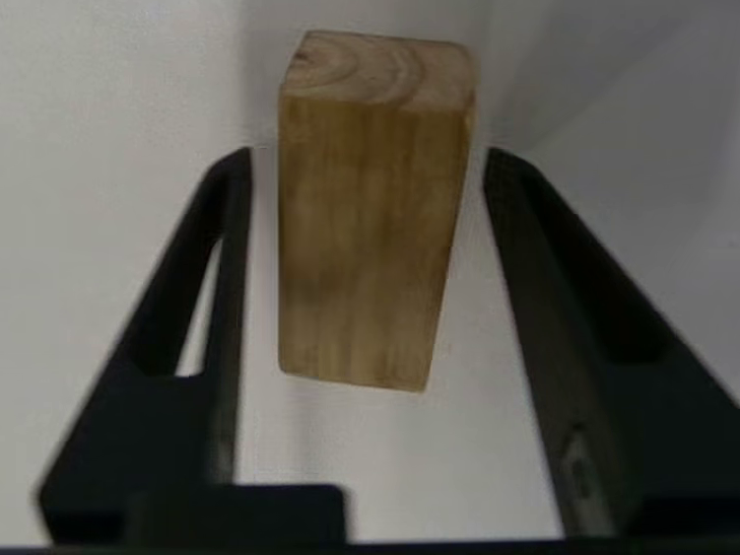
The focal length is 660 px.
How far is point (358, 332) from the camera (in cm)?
12.7
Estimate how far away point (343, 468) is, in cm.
18.4
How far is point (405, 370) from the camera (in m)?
0.13
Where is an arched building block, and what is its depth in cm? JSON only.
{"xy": [368, 231], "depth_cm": 11.4}
